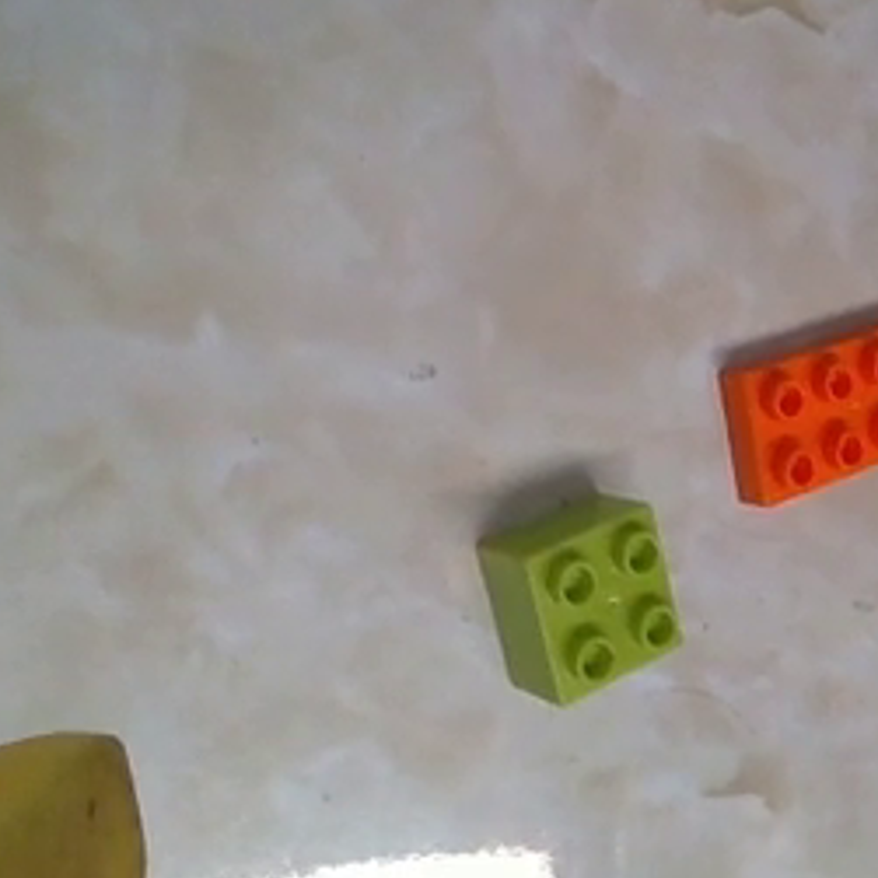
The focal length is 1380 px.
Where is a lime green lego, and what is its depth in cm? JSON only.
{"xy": [582, 578], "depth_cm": 27.2}
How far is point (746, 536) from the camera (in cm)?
32.1
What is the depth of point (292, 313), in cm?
25.8
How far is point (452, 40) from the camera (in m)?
0.28
